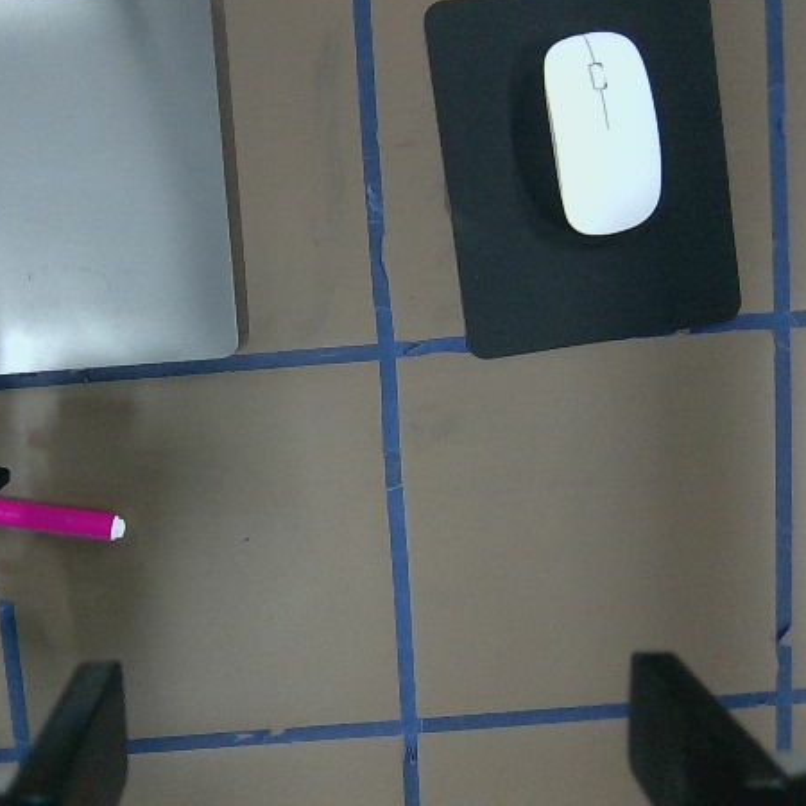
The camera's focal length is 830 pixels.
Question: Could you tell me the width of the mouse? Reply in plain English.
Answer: Close to 5.9 cm.

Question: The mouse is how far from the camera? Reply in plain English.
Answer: The camera is 46.1 cm from the mouse.

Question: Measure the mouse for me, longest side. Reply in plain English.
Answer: About 11.2 cm, I think.

